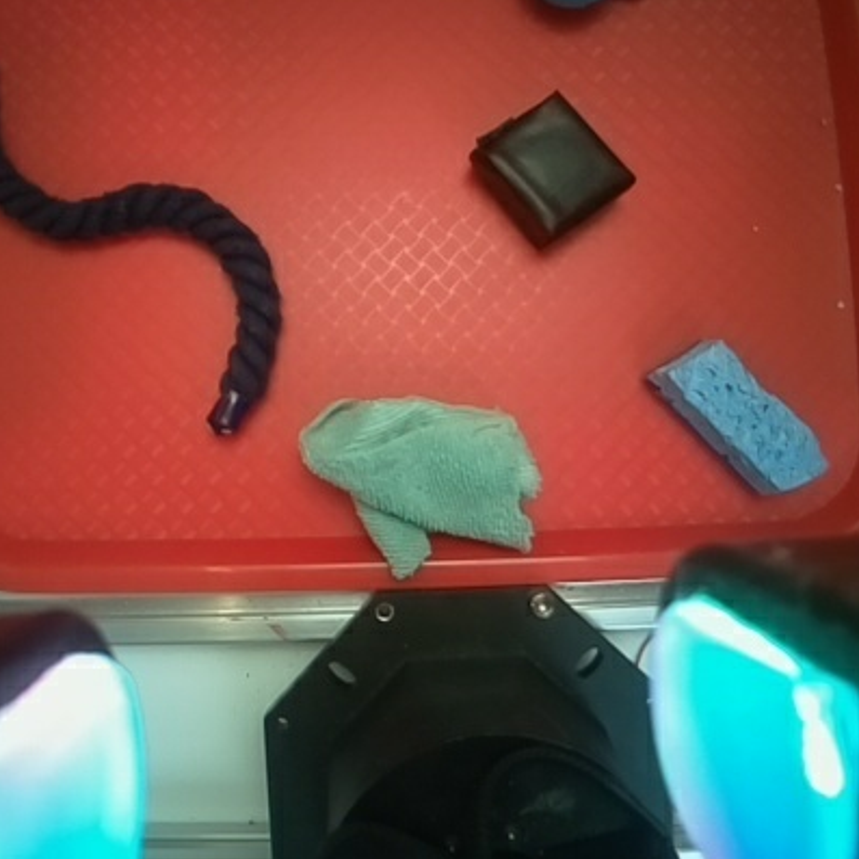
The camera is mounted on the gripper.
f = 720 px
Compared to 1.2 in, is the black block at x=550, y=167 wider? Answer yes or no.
Yes.
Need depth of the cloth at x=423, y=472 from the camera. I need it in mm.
I'd say 254 mm.
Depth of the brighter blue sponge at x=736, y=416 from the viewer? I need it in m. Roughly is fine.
It's 0.27 m away.
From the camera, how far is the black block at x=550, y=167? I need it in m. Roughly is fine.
The black block at x=550, y=167 sits about 0.27 m away.
